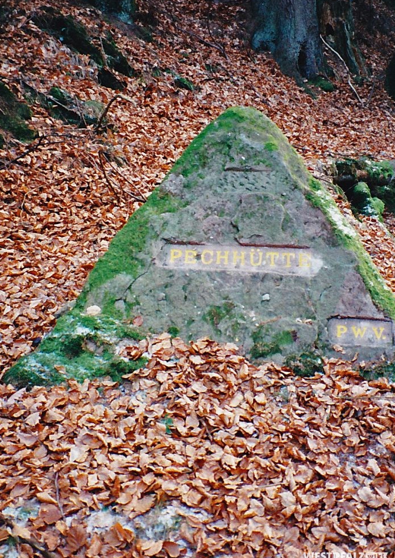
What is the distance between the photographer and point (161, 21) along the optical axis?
12542mm

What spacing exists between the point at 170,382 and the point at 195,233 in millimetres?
1406

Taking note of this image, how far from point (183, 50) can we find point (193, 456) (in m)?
11.2

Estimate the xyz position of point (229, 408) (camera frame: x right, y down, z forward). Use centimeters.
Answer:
(24, 97, 359)

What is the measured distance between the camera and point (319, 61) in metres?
13.3

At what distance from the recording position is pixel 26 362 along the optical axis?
3867mm

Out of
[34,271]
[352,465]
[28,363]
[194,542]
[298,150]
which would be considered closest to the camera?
[194,542]

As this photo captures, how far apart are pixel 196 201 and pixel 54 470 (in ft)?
8.47

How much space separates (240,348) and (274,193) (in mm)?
1495

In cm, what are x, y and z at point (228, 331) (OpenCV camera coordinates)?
(26, 44, 407)

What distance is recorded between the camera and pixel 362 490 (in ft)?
10.1

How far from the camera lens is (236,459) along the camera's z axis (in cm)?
322

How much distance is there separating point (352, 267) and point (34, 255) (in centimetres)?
354

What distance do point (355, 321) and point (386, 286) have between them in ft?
1.66

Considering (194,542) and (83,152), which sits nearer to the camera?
(194,542)

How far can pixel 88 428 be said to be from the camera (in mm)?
3376

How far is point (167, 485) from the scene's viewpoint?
3018 millimetres

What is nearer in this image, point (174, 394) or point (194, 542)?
point (194, 542)

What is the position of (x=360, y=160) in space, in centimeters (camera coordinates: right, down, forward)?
(310, -227, 924)

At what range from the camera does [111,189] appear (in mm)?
6986

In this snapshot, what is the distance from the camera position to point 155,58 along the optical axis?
11.1 metres

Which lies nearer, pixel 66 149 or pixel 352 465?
pixel 352 465

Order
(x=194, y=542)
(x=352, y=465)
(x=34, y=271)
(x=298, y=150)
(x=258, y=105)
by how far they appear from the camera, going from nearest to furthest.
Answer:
(x=194, y=542), (x=352, y=465), (x=34, y=271), (x=298, y=150), (x=258, y=105)
